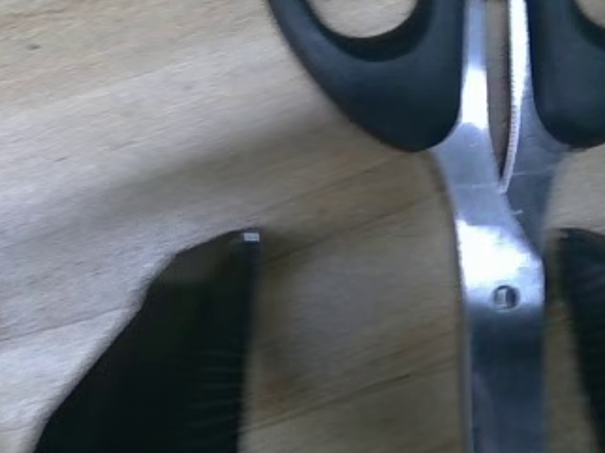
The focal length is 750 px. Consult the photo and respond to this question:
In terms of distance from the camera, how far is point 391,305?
0.355 ft

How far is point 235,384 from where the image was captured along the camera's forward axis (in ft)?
0.317

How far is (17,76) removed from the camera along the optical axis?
0.366ft

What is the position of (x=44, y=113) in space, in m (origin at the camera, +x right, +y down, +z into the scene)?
(-0.038, -0.017, 0.112)

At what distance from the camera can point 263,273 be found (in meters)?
0.110

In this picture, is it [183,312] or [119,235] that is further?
[119,235]

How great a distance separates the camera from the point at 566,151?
0.326 feet

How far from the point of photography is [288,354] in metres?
0.110

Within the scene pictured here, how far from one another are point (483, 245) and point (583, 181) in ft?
0.063

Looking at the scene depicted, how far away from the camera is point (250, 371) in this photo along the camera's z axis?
11.1cm

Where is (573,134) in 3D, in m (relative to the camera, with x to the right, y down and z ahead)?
(0.037, -0.012, 0.098)

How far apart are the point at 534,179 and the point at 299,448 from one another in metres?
0.052

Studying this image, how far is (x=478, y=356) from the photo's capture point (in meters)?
0.102

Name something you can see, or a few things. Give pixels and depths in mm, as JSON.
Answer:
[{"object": "small scissors", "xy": [498, 89], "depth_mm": 102}]

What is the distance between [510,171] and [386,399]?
0.038 meters

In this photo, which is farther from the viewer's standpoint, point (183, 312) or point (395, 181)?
point (395, 181)

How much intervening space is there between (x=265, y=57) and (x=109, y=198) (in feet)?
0.102

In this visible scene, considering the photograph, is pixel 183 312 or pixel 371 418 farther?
pixel 371 418
